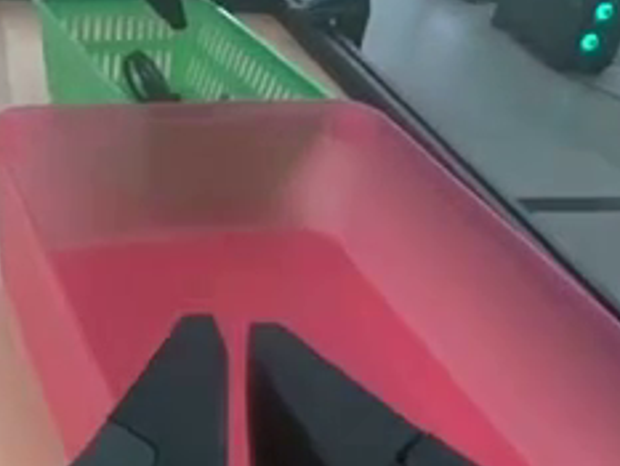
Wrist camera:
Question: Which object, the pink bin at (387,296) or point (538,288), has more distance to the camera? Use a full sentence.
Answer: Comparing point (538,288) and the pink bin at (387,296), the more distant object is the pink bin at (387,296).

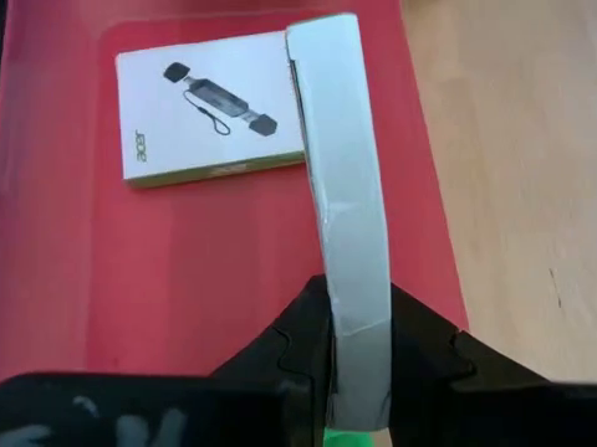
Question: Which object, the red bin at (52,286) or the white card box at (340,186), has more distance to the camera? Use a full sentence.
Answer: Comparing the white card box at (340,186) and the red bin at (52,286), the more distant object is the red bin.

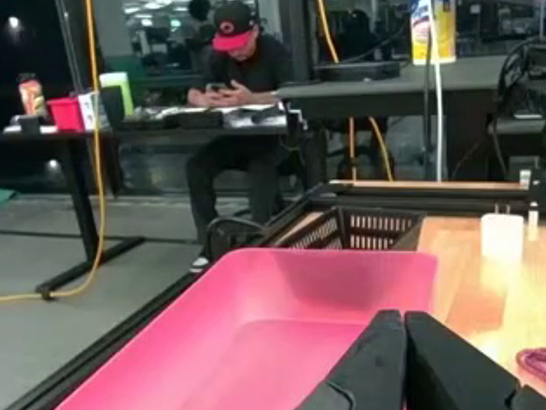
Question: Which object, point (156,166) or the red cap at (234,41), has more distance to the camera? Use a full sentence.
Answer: Comparing the red cap at (234,41) and point (156,166), the more distant object is point (156,166).

